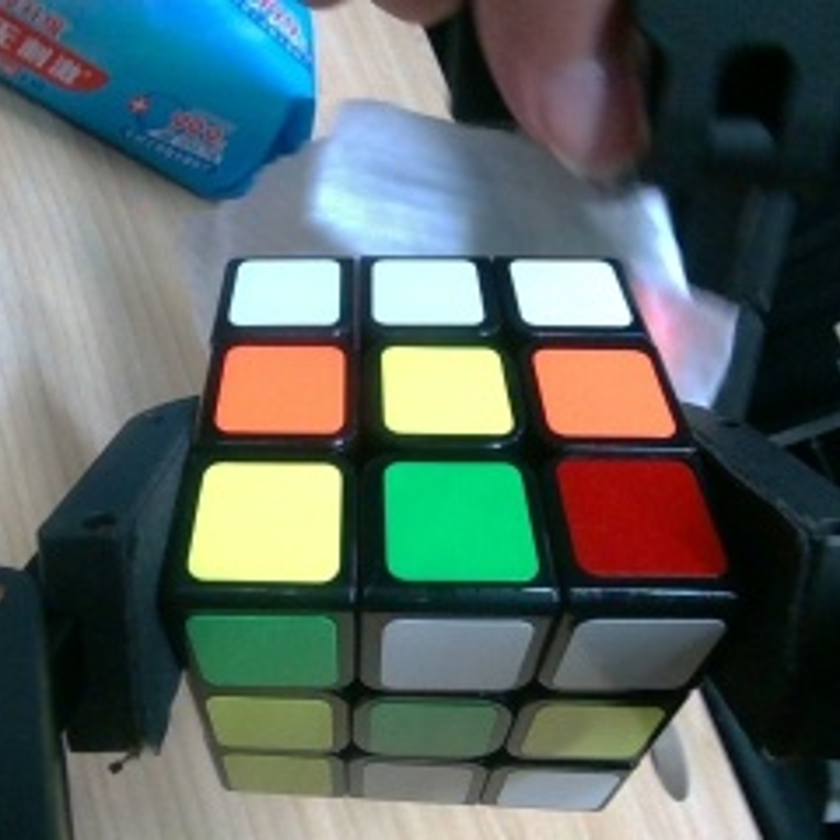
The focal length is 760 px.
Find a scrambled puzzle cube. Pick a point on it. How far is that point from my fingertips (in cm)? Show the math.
Where the fingertips would meet: pixel (412, 478), depth ≈ 11.2 cm
Scrambled puzzle cube: pixel (449, 600), depth ≈ 7.5 cm
Ahead = object depth − fingertip depth = 7.5 − 11.2 = -3.7 cm
Right of the fingertips ≈ 0.1 cm
Down from the fingertips ≈ 0.9 cm
Straight-line distance = √(ahead² + right² + down²) = √((-3.7)² + 0.1² + 0.9²) = 3.8 cm
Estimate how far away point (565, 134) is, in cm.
10.4
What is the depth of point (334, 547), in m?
0.079
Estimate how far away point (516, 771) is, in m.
0.098
